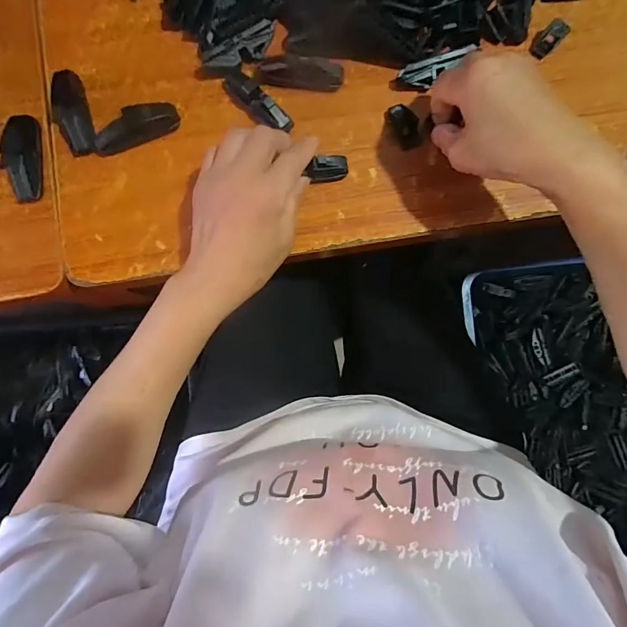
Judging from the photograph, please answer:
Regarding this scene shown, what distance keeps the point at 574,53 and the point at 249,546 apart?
0.488m

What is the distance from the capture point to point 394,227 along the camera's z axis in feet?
1.110

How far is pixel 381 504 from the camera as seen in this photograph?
0.809 ft

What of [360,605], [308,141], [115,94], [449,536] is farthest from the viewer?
[115,94]

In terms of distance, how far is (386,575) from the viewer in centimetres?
20.1

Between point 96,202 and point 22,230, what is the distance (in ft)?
0.221

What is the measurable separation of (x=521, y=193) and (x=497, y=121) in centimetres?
10.9

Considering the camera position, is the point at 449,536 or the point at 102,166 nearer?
the point at 449,536

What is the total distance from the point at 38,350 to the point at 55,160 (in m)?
0.409

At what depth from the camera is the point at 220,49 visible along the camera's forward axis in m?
0.338

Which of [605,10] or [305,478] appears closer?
[305,478]

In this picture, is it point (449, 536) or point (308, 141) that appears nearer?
point (449, 536)

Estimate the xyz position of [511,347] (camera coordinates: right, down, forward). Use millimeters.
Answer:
(349, 59, 675)

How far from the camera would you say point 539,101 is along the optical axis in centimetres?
24.5

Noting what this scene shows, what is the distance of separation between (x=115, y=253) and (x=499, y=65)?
1.060 ft

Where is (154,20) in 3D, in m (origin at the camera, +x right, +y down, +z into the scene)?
(-0.149, -0.275, 0.360)

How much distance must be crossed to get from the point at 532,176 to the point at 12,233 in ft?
1.360

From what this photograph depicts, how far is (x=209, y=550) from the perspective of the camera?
21.1cm

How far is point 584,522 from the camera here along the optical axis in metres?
0.245

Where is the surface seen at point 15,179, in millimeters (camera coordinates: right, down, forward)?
(-249, -112, 325)

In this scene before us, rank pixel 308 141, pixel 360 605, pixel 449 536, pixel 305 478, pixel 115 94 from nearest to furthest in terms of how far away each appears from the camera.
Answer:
pixel 360 605
pixel 449 536
pixel 305 478
pixel 308 141
pixel 115 94

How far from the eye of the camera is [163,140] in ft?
1.122

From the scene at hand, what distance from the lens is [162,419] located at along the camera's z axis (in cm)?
32.0
